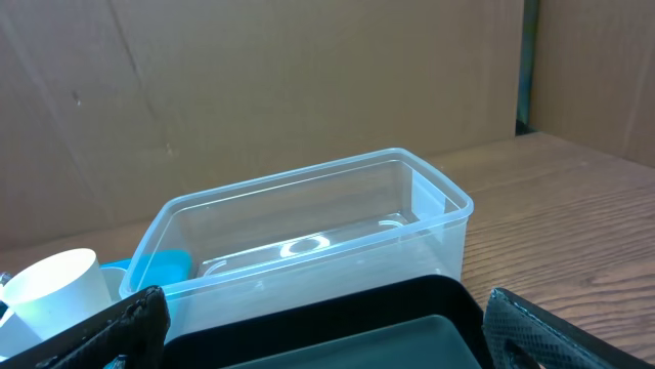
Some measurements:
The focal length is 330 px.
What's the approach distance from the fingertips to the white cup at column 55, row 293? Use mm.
I'd say 151mm.
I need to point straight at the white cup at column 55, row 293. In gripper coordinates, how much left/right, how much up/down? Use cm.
Move 23.9cm to the left and 13.9cm down.
